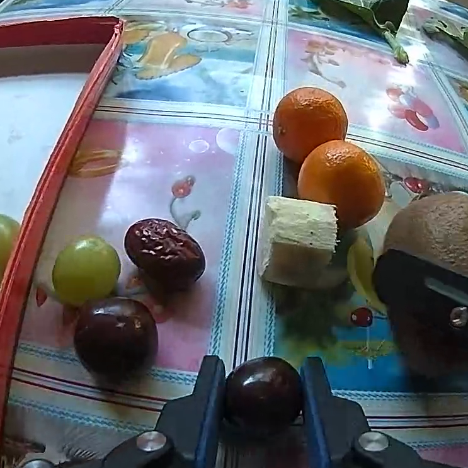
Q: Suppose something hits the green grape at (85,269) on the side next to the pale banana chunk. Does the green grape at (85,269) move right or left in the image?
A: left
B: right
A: A: left
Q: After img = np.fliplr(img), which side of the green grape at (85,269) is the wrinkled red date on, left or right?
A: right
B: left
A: B: left
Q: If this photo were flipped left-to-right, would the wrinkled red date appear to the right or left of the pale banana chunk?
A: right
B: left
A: A: right
